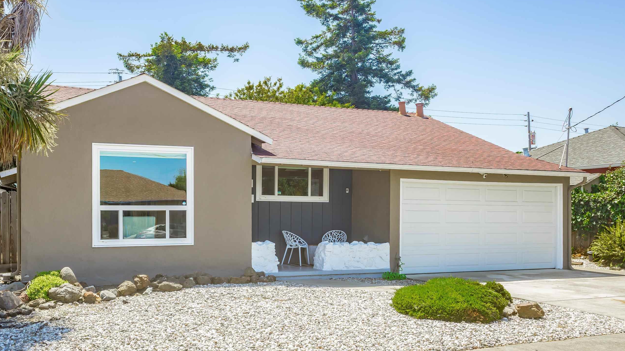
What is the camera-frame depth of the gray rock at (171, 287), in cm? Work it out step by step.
Edges: (158, 286), (182, 286)
Physical size across the view ≈ 40.2 cm
Size in the image = 182 - 158 = 24 px
Focal length ≈ 530 px
Depth = focal length · physical size / size in the image = 530 · 40.2 / 24 = 887.8 cm
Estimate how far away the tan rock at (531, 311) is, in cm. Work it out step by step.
Edges: (516, 310), (543, 310)
Physical size across the view ≈ 36.2 cm
Size in the image = 543 - 516 = 27 px
Depth = focal length · physical size / size in the image = 530 · 36.2 / 27 = 710.6 cm
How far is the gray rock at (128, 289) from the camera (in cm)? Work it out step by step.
Edges: (116, 289), (137, 289)
Physical size across the view ≈ 31.7 cm
Size in the image = 137 - 116 = 21 px
Depth = focal length · physical size / size in the image = 530 · 31.7 / 21 = 800.0 cm
